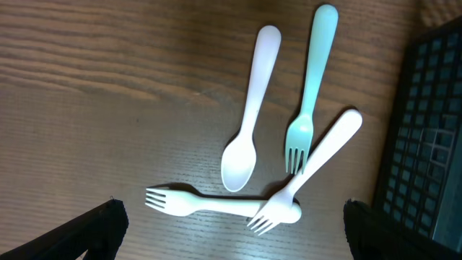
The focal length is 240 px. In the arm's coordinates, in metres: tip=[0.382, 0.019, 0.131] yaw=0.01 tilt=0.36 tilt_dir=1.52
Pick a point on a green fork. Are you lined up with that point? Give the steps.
Green fork: at (299, 136)
Going straight down, the gripper lands at: (228, 151)
Offset right in the image: about 0.068 m
Offset up in the image: about 0.014 m
Image right, in the arm's axes = (cos(yaw), sin(yaw)) = (cos(0.01), sin(0.01)) = (1.000, 0.010)
Image up, in the arm's axes = (-sin(yaw), cos(yaw)) = (-0.010, 1.000)
Move = offset right * image right + offset up * image up = 0.068 * (1.000, 0.010) + 0.014 * (-0.010, 1.000) = (0.068, 0.015) m
Target = tip + move = (0.382, 0.019) + (0.068, 0.015) = (0.450, 0.034) m
Distance to move = sqrt(0.068^2 + 0.015^2) = 0.070 m
Lined up (within 0.02 m)? 0.070 >= 0.02, so no
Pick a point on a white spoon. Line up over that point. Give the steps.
White spoon: at (240, 154)
Going straight down, the gripper lands at: (228, 151)
Offset right in the image: about 0.011 m
Offset up in the image: about -0.003 m
Image right, in the arm's axes = (cos(yaw), sin(yaw)) = (cos(0.01), sin(0.01)) = (1.000, 0.010)
Image up, in the arm's axes = (-sin(yaw), cos(yaw)) = (-0.010, 1.000)
Move = offset right * image right + offset up * image up = 0.011 * (1.000, 0.010) + (-0.003) * (-0.010, 1.000) = (0.011, -0.003) m
Target = tip + move = (0.382, 0.019) + (0.011, -0.003) = (0.393, 0.016) m
Distance to move = sqrt(0.011^2 + (-0.003)^2) = 0.011 m
Lined up before moving (within 0.02 m)? 0.011 < 0.02, so yes
